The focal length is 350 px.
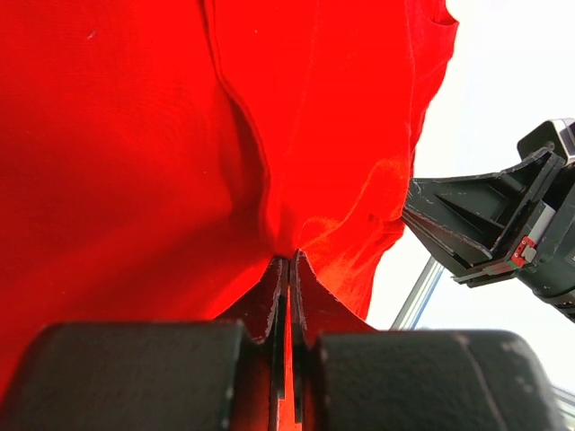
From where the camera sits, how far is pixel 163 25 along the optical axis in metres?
0.093

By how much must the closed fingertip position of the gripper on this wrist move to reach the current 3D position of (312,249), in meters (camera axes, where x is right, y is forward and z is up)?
(0.012, 0.029, 0.002)

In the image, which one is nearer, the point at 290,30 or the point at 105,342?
the point at 105,342

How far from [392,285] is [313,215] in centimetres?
24.4

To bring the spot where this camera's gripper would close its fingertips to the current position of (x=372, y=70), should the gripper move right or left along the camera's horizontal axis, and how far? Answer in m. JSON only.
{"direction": "right", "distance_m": 0.042}

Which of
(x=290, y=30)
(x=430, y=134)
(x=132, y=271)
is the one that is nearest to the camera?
(x=132, y=271)

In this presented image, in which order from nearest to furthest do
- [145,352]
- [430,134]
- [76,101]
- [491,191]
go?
[145,352] → [76,101] → [491,191] → [430,134]

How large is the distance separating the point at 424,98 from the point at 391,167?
95 millimetres

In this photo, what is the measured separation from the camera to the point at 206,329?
0.034 metres

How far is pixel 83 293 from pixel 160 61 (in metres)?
0.067

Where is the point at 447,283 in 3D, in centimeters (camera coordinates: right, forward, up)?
(28.7, 64.9, -12.3)

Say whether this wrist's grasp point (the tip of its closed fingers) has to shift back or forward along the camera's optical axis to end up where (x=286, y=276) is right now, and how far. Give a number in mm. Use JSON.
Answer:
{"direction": "back", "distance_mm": 31}

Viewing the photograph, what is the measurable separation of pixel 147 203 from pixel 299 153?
0.235 ft

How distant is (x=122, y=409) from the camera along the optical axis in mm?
29

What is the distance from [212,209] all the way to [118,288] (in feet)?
0.127

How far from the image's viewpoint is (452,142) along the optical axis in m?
0.425

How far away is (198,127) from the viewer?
0.362 feet

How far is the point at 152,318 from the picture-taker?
11.4cm

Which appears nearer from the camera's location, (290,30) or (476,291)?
(290,30)

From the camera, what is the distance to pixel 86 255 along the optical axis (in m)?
0.094

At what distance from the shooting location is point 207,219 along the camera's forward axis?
12.2cm

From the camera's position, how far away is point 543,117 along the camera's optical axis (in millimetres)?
414

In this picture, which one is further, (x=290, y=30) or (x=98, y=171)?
(x=290, y=30)

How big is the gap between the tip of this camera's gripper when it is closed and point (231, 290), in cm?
2.8

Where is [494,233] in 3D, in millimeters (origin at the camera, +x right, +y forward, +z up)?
(131, 226, -11)

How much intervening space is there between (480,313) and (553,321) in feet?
0.362

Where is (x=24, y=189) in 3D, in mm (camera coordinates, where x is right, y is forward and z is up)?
(-62, 80, 6)
